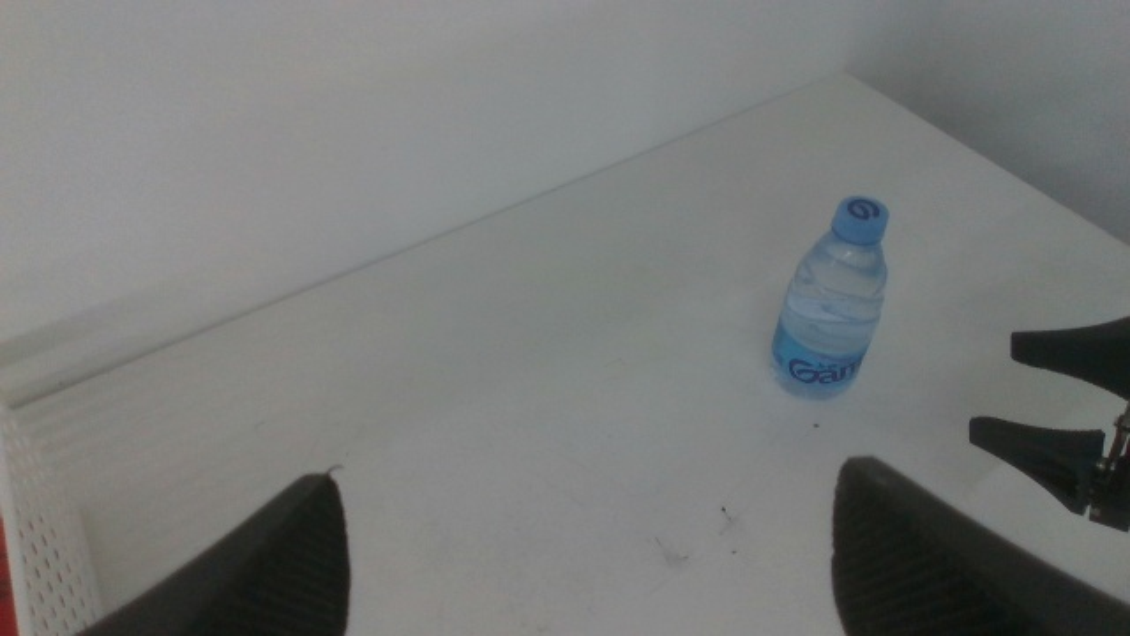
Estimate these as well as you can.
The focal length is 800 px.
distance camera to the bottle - 51.4 centimeters
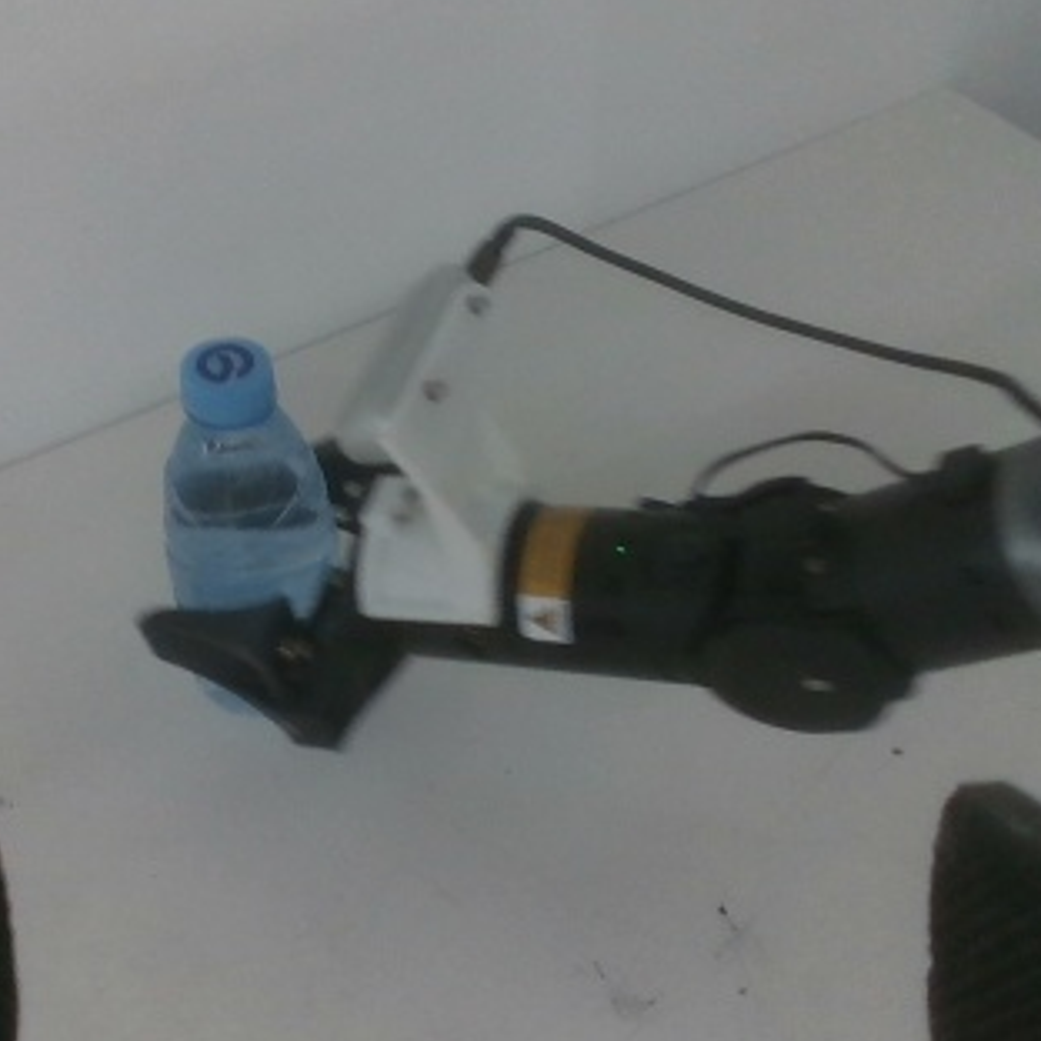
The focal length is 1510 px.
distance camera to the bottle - 50.2 centimeters
